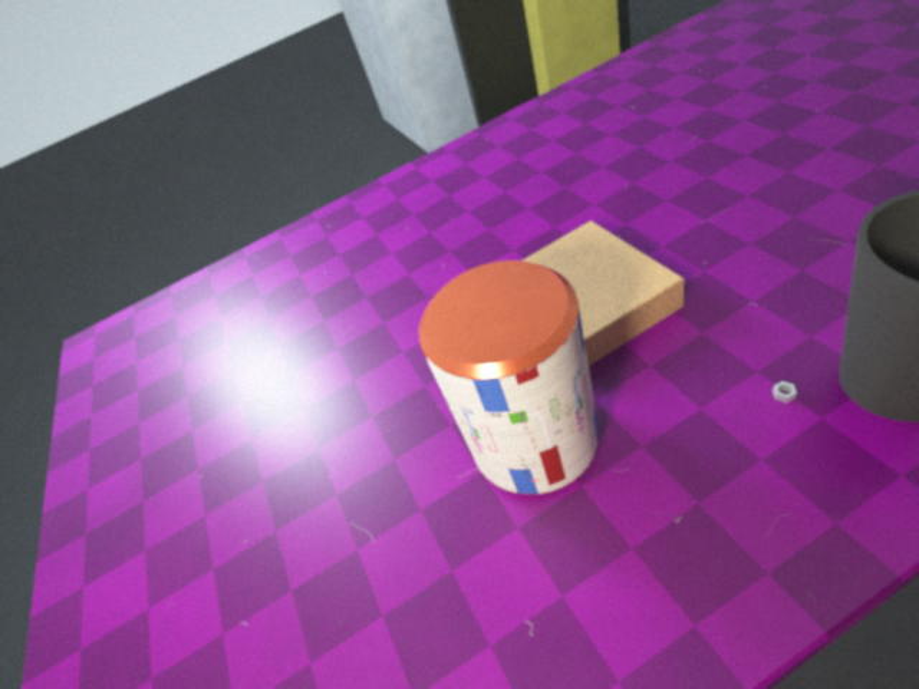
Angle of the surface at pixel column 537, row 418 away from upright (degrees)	0°
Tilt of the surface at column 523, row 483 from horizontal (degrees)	90°
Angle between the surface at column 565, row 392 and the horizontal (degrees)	90°
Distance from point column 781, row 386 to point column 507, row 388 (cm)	17 cm
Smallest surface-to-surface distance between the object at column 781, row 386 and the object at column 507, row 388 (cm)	10 cm
